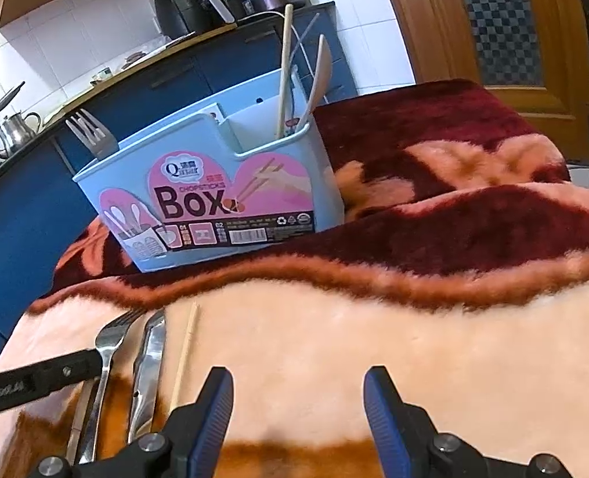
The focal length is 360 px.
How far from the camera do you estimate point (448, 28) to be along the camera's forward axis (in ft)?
3.467

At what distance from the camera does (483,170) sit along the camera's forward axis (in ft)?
0.788

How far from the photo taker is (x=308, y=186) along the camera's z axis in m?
0.226

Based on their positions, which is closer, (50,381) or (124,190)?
(50,381)

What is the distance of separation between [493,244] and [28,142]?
828 millimetres

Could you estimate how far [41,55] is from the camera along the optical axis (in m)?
0.926

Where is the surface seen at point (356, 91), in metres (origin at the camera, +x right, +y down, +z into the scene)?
(0.277, -0.686, 1.523)

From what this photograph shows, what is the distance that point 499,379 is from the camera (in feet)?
0.371

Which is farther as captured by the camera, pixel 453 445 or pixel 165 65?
pixel 165 65

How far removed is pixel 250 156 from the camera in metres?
0.214

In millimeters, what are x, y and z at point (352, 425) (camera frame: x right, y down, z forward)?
(23, 72, 123)

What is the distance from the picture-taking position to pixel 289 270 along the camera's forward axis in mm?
216

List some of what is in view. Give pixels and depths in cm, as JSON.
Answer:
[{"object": "wooden chopstick", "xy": [186, 353], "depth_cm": 18.7}, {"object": "blanket-covered table", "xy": [497, 345], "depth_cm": 12.5}]

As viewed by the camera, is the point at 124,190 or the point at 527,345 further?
the point at 124,190

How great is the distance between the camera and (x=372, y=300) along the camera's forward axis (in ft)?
0.564

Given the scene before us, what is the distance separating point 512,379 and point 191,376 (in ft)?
0.507

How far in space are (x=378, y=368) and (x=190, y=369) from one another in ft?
0.365

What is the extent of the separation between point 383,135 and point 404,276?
0.203 m
